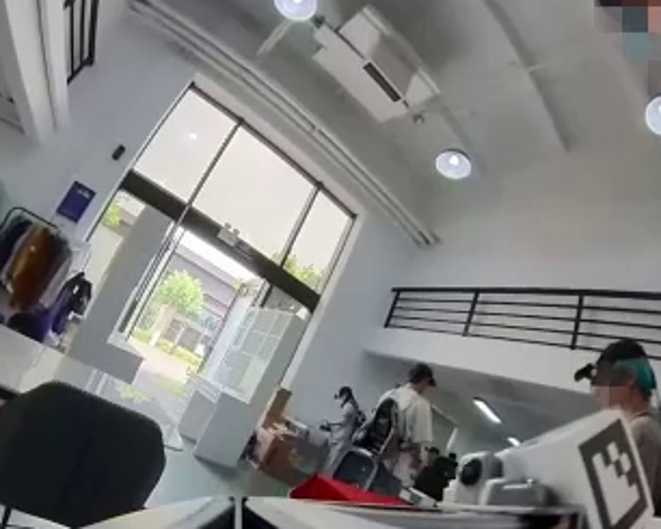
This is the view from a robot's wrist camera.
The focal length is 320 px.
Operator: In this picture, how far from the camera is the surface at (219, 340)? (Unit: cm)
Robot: 464.2 centimeters
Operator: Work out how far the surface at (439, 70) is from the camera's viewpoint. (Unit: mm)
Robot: 4811 millimeters
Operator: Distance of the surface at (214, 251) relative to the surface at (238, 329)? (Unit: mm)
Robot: 1223 millimeters
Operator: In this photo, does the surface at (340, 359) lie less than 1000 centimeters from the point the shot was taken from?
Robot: Yes
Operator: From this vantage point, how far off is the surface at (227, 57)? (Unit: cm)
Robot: 418.8 centimeters
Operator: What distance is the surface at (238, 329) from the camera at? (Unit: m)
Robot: 4.247 meters
